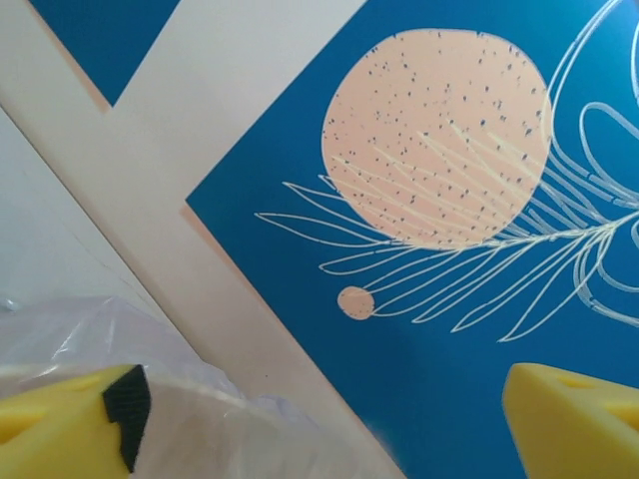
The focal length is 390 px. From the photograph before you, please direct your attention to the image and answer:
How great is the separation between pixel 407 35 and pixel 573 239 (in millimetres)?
194

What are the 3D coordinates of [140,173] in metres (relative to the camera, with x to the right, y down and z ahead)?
(-0.195, -0.072, 0.425)

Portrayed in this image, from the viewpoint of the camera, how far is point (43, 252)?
405 millimetres

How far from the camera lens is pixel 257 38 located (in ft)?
1.080

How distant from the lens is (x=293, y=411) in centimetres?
45.0

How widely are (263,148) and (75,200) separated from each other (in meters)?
0.269

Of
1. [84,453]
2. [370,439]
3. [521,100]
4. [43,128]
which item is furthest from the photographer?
[43,128]

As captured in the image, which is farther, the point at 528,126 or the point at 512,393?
the point at 528,126

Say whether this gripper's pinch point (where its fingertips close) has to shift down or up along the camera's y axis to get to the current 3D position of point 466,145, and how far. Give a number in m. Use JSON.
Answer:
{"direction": "up", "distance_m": 0.105}

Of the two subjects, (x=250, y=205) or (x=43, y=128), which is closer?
(x=250, y=205)

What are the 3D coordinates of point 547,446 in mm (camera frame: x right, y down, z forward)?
(46, 42, 78)

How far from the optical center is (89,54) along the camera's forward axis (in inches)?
15.80

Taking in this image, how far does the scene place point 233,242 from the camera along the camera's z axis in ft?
1.338

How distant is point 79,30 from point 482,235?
17.24 inches

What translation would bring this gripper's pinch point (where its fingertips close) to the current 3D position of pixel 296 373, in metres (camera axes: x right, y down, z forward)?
(-0.028, 0.114, 0.338)

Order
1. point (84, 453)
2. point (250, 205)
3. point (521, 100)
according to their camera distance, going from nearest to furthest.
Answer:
point (84, 453) < point (521, 100) < point (250, 205)

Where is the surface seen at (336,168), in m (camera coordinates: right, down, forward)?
(0.015, -0.061, 0.339)

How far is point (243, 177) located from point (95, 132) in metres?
0.192

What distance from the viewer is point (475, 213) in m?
0.307

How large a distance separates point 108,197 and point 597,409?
19.36 inches

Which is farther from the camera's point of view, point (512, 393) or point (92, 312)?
point (92, 312)

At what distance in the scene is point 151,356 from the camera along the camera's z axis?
0.428 m

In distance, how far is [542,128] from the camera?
0.272 meters

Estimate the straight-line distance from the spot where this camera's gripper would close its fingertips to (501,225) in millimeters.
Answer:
255

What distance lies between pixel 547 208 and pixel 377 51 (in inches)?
6.80

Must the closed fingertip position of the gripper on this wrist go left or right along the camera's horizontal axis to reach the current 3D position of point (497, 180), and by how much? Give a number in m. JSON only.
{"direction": "right", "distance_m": 0.132}

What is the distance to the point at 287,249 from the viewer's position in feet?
1.265
